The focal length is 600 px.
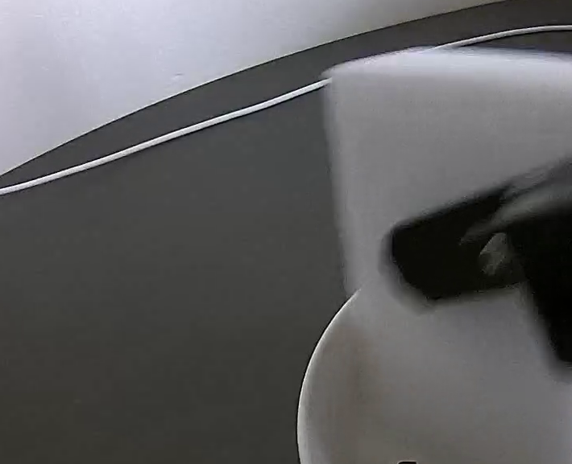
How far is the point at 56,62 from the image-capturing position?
1.579ft

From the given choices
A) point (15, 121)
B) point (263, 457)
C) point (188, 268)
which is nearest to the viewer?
point (263, 457)

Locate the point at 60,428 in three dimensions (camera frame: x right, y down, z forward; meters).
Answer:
(-0.098, 0.080, 0.236)

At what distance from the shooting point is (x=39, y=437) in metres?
0.236

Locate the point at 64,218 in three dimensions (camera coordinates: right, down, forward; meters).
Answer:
(-0.142, -0.012, 0.372)

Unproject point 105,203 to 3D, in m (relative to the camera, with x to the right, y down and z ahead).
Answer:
(-0.113, -0.020, 0.370)

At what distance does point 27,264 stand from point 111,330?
0.333 feet

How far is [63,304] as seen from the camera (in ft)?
0.987

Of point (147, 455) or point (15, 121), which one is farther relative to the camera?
point (15, 121)

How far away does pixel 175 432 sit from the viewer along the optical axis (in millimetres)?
220

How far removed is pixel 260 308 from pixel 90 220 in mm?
152

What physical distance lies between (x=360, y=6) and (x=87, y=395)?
1.370ft

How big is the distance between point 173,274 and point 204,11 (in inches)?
11.36

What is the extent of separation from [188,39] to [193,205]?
22.6 cm

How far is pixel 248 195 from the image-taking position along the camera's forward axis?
1.096 feet

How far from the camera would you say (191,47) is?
0.508 m

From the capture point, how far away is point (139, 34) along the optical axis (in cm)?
48.8

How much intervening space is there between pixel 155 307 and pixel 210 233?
54 millimetres

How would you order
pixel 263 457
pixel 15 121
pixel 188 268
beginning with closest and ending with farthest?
pixel 263 457 < pixel 188 268 < pixel 15 121

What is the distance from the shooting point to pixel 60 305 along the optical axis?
0.984 feet

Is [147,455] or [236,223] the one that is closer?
[147,455]

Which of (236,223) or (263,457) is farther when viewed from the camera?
(236,223)

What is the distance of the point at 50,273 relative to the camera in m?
0.326
